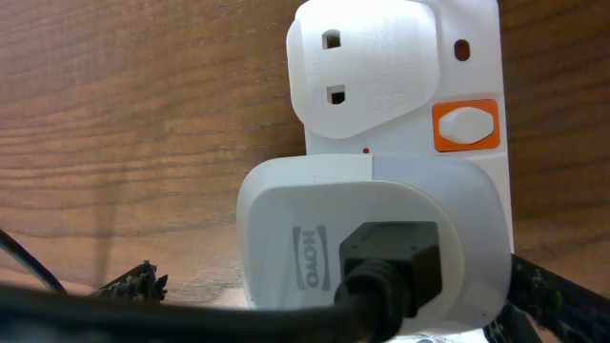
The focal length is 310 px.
**From this vantage point, how far off is the point at column 316, row 63? Give it in centimeters.**
10.4cm.

**How far away from the viewer does the point at column 477, row 312 sit? Give it in centimeters.**
7.0cm.

**Estimate how far from the lens the point at column 313, row 31 is. Give it in centimeters.**
10.4cm.

**the point at column 525, row 256 further from lens than the point at column 239, row 44**
Nope.

**Please tell me the depth of the point at column 153, row 99 as seen from the camera. Give it in centimeters.**
15.6cm.

**What's the distance to the point at column 446, row 227 from the camera position? Give it in centimeters.**
6.7cm.

